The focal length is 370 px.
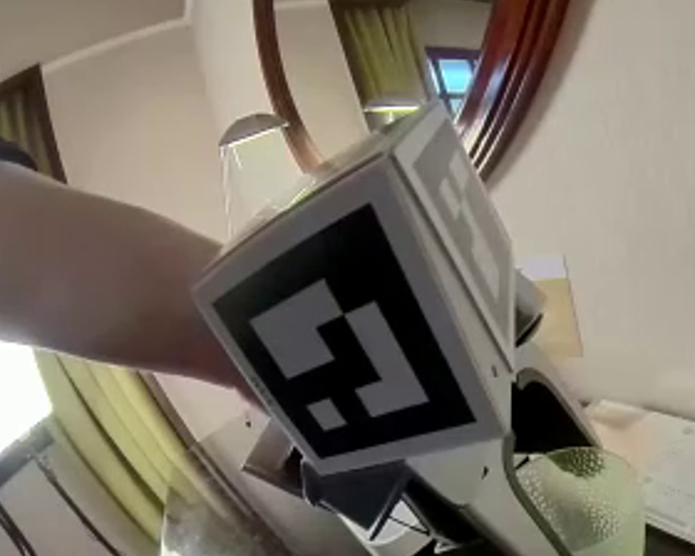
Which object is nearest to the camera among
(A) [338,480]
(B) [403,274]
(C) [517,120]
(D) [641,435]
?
(B) [403,274]

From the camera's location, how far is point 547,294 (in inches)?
15.29

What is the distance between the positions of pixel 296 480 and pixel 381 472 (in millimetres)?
83

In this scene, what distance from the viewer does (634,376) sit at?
0.966 ft

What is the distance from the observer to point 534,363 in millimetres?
169

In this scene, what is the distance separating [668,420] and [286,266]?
1.125ft

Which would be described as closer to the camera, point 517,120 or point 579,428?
point 579,428

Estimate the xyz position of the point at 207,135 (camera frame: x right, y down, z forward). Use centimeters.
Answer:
(-55.6, -56.3, 161.8)

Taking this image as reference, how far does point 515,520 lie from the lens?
0.10 metres

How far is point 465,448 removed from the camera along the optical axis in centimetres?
10.3

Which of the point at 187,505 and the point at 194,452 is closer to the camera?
the point at 187,505

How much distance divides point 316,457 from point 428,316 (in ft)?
0.19

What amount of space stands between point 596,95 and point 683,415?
0.31 metres

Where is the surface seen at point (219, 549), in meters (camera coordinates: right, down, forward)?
(-0.194, 0.322, 0.425)

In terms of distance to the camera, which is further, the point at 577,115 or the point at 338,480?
the point at 577,115

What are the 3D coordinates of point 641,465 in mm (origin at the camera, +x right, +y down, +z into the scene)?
(224, 135, 204)

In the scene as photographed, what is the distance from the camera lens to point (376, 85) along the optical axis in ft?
2.05

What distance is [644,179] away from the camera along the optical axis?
255mm

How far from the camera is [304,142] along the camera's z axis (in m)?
0.86

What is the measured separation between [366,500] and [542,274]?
0.36 metres

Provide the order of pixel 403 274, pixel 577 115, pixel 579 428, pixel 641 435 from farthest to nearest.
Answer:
1. pixel 577 115
2. pixel 641 435
3. pixel 579 428
4. pixel 403 274

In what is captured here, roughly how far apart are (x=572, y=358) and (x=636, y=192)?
204 millimetres

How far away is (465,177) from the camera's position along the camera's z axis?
0.11 meters
